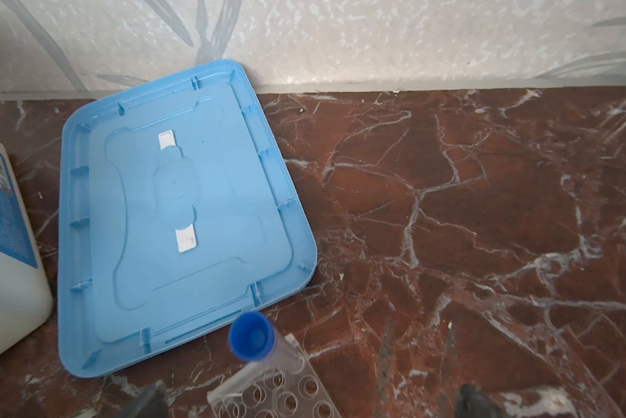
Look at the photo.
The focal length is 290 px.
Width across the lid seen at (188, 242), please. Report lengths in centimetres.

I'd put it at 24.8 centimetres.

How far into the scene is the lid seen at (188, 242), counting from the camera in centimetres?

29.9 centimetres or so.

